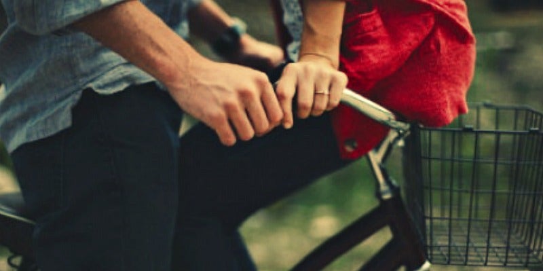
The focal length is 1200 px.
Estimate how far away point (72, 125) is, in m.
1.54
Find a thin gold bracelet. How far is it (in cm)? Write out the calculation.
Position in the image: (321, 56)
Endpoints: (301, 53), (335, 61)
Size in pixels = sqrt((335 - 301)^2 + (61 - 53)^2) = 35 px
Physical size: about 4.5 cm
Distance = focal length * physical size / size in pixels = 1200 * 4.5 / 35 = 154.3 cm
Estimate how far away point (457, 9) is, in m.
1.59
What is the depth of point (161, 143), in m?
1.58
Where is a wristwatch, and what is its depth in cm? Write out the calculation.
Position in the image: (229, 39)
Endpoints: (217, 53), (244, 22)
Size in pixels = sqrt((244 - 217)^2 + (53 - 22)^2) = 41 px
Physical size: about 7.0 cm
Distance = focal length * physical size / size in pixels = 1200 * 7.0 / 41 = 204.9 cm
